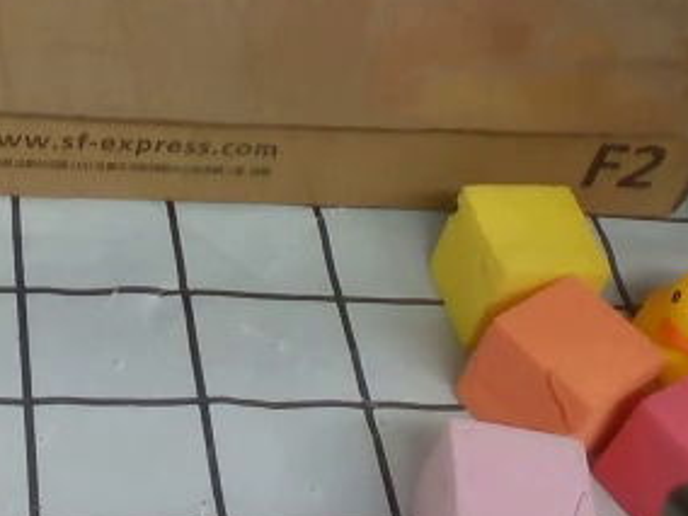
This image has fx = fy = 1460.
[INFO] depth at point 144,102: 43 centimetres
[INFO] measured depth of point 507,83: 45 centimetres
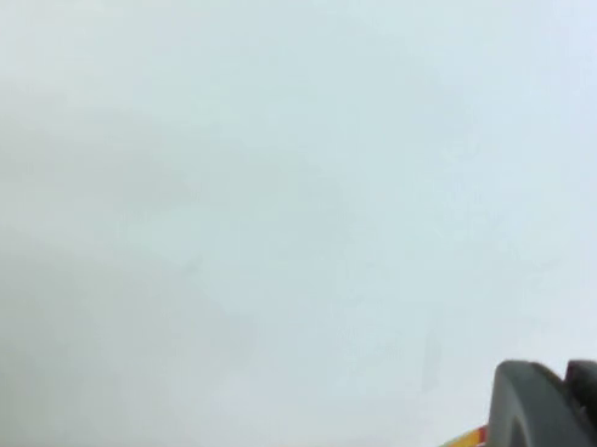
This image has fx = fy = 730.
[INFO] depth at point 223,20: 19 centimetres
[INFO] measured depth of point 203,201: 24 centimetres
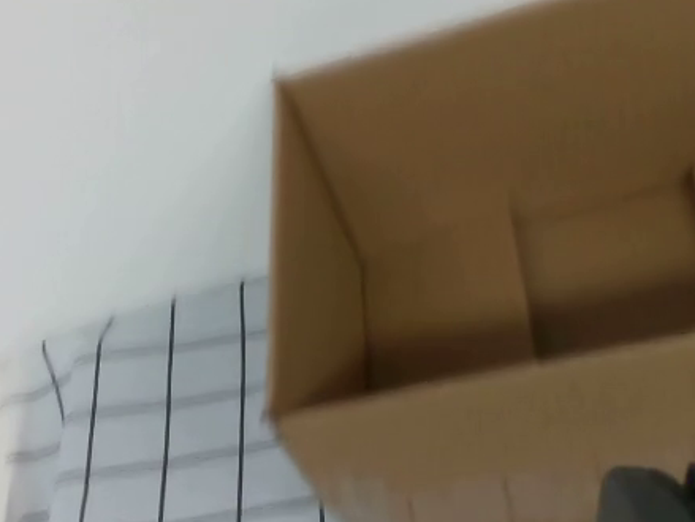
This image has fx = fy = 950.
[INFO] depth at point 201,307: 65 centimetres
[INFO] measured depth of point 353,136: 52 centimetres
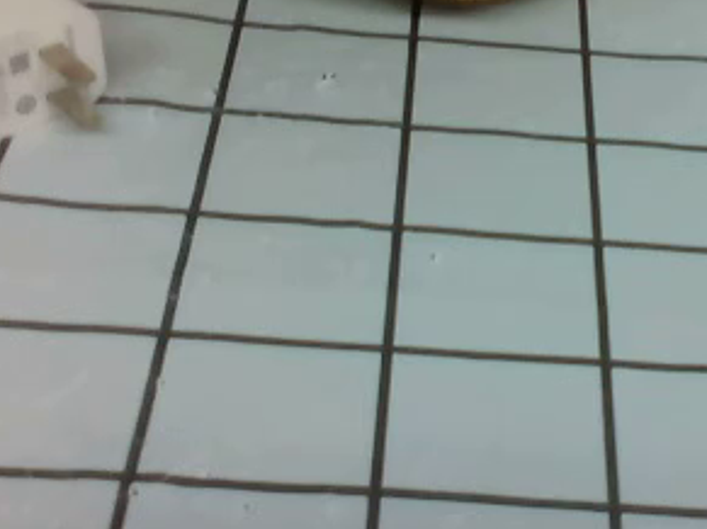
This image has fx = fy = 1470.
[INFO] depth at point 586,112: 39 centimetres
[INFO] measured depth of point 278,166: 37 centimetres
